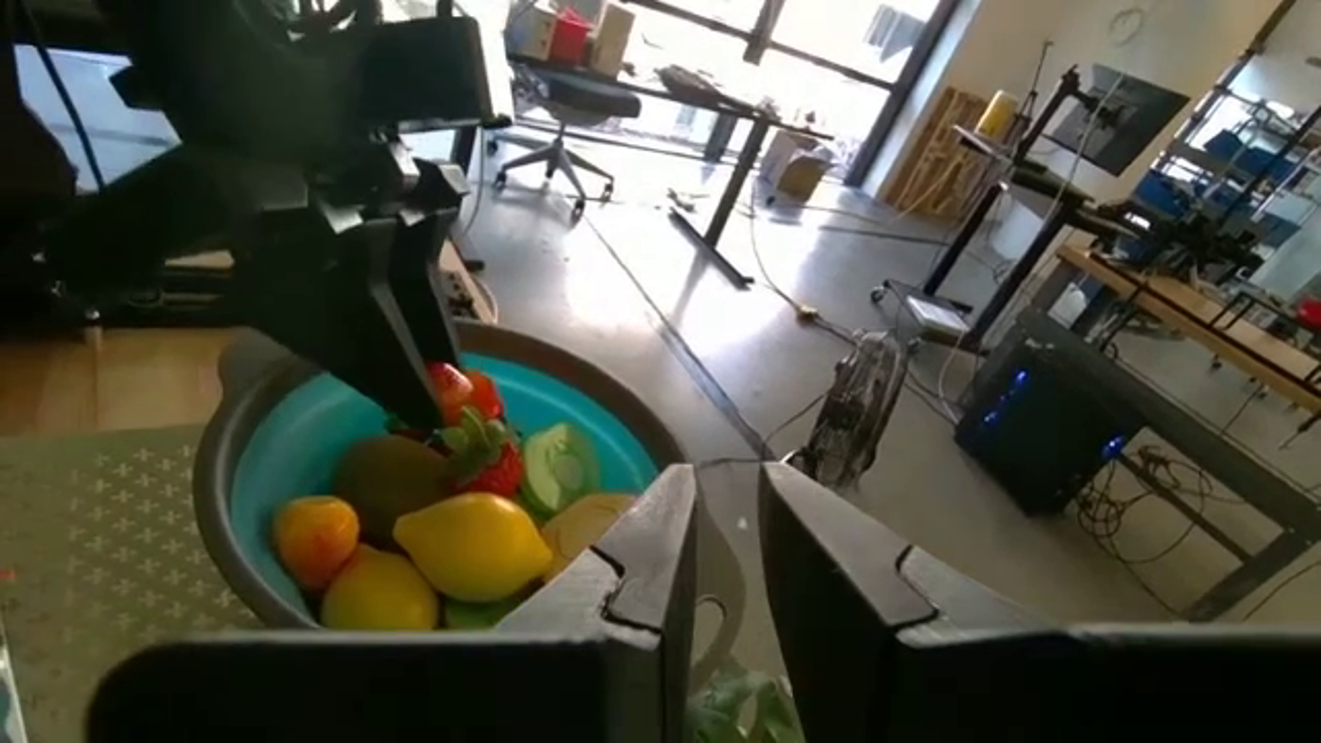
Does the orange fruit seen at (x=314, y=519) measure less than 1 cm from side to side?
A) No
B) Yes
A)
